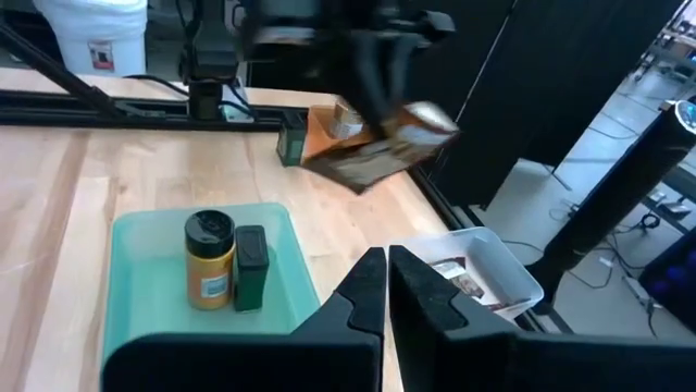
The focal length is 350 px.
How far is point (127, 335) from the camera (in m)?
0.343
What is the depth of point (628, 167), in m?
1.280
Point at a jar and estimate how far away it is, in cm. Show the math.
Location: (209, 228)
Endpoints: (187, 260), (232, 260)
Apparent span = 232 − 187 = 45 px
Physical span ≈ 4.1 cm
Distance from the camera = focal length × physical span ÷ apparent span = 350 × 4.1 ÷ 45 = 31.9 cm
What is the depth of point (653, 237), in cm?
248.9
